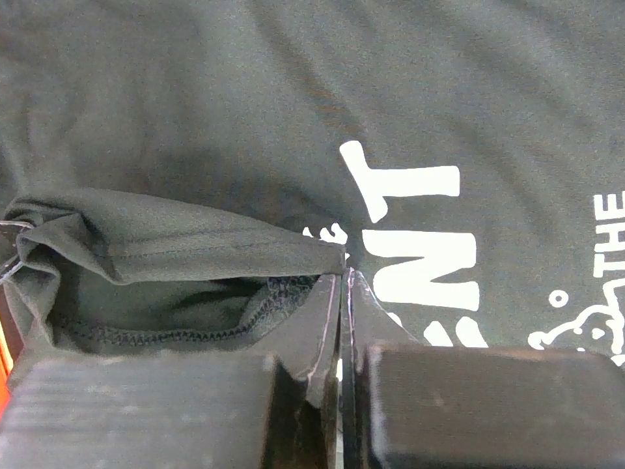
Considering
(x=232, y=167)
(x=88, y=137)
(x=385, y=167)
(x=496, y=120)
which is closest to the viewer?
(x=496, y=120)

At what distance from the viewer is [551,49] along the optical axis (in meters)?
0.140

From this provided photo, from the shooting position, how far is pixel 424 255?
0.582ft

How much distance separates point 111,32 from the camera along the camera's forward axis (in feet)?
0.652

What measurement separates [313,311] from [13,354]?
0.929 ft

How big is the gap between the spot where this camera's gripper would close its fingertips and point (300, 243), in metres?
0.024

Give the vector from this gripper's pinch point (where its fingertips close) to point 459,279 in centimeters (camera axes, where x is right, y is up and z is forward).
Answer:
(5.3, -0.3, 2.6)

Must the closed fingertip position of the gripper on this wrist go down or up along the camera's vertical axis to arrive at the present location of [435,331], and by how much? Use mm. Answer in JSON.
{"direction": "down", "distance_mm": 27}

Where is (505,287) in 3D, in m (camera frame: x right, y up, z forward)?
(0.080, -0.022, 0.169)

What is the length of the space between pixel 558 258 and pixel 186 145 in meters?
0.170

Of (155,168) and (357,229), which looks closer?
(357,229)

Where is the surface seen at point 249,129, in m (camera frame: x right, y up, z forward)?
(-0.028, 0.047, 0.188)

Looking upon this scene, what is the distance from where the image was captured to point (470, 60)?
0.149 metres

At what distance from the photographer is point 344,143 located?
0.574ft

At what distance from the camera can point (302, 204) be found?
0.624ft

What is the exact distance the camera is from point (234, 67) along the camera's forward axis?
0.182m

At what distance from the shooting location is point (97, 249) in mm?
184

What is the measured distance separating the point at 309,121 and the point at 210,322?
0.101 metres

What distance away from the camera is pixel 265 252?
164 mm

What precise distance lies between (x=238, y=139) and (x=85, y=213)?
7.3 cm

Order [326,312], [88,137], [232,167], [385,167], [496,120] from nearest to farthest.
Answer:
[326,312]
[496,120]
[385,167]
[232,167]
[88,137]

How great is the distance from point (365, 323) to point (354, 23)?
0.121 meters

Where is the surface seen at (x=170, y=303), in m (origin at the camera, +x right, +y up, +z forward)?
(-0.064, -0.031, 0.195)

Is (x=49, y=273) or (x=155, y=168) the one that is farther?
(x=155, y=168)

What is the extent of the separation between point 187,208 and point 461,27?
0.126m

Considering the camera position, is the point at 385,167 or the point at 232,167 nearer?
the point at 385,167

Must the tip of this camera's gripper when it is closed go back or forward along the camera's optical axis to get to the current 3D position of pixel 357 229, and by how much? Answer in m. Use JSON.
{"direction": "forward", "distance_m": 0.035}
